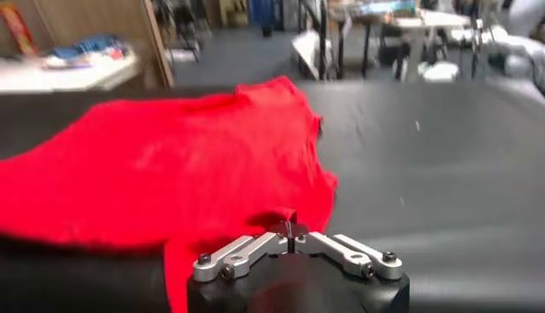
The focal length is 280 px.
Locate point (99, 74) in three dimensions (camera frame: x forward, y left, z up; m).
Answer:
(1.025, 0.646, 0.319)

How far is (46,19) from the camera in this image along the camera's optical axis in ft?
4.51

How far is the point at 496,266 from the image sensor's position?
27.1 centimetres

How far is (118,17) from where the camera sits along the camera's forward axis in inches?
55.97

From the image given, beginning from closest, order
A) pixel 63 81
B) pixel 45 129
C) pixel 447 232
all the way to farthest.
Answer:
pixel 447 232 → pixel 45 129 → pixel 63 81

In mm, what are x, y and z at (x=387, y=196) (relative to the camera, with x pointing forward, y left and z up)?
(370, -149, -48)

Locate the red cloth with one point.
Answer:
(188, 162)

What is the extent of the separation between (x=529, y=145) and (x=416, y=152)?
0.18m

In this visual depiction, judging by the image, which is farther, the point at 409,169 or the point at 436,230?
the point at 409,169

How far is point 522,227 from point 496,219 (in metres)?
0.02

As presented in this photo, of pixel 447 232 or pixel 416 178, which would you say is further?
pixel 416 178

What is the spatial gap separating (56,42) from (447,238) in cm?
186.6

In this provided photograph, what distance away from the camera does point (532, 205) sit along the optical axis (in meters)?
0.34

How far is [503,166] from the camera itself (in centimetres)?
41.1

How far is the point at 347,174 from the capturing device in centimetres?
42.0

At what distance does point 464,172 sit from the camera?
0.41m

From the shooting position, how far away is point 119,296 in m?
0.26

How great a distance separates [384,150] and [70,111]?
76.1 cm
